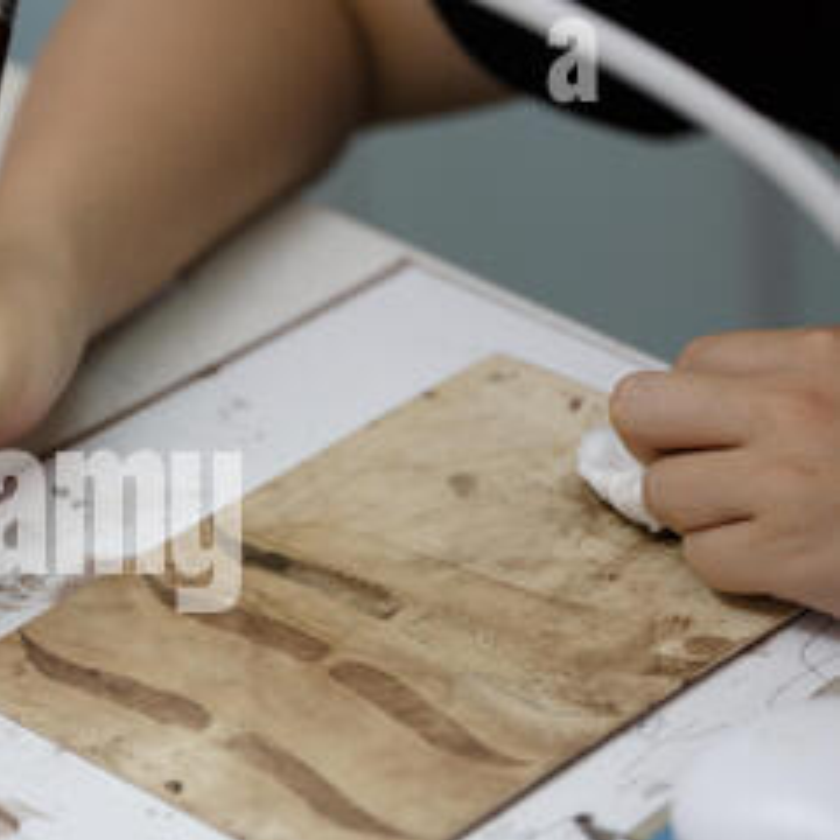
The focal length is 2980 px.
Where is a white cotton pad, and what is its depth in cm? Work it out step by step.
Position in the image: (614, 477)
Endpoints: (586, 435), (652, 530)
Span in the image = sqrt((652 - 586)^2 + (530 - 435)^2) = 116 px
Actual span ≈ 3.0 cm
Distance = focal length * actual span / span in the image = 2980 * 3.0 / 116 = 77.1 cm
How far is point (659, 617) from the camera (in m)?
0.737
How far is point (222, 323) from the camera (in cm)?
88.2
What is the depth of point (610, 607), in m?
0.741
